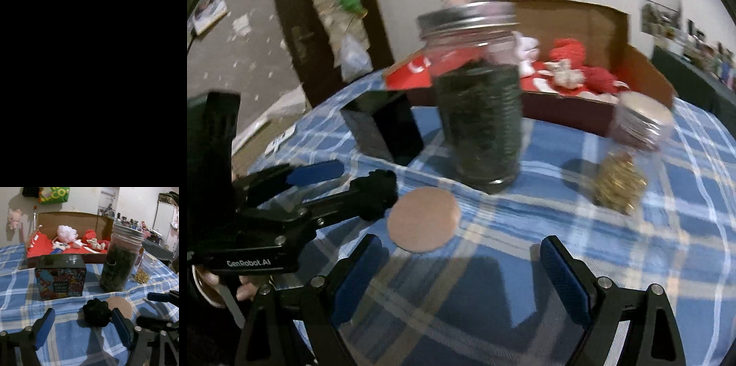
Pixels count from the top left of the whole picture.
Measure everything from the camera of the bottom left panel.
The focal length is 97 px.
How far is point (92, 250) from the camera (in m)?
0.343
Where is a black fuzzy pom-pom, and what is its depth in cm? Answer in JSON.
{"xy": [97, 313], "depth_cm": 11.9}
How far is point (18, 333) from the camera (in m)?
0.061
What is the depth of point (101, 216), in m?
0.390
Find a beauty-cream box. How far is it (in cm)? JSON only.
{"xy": [60, 278], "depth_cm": 12.7}
